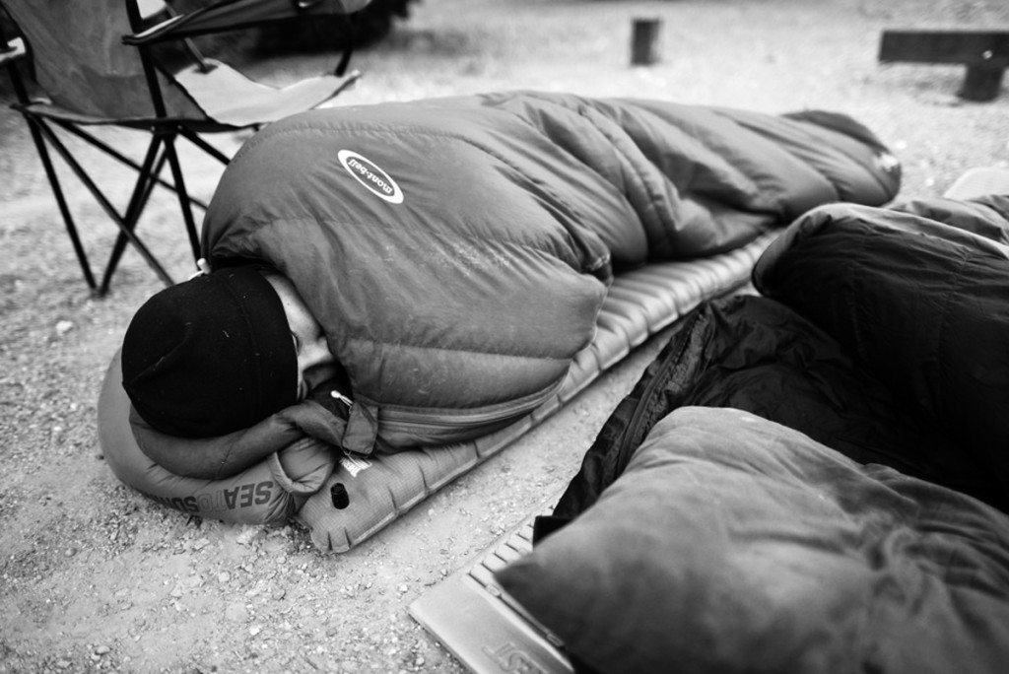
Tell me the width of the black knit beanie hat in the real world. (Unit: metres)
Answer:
0.21 m
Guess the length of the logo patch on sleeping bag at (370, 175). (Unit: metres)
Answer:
0.12 m
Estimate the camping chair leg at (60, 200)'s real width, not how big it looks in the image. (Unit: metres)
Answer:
0.02 m
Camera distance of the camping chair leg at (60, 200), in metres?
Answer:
1.92 m
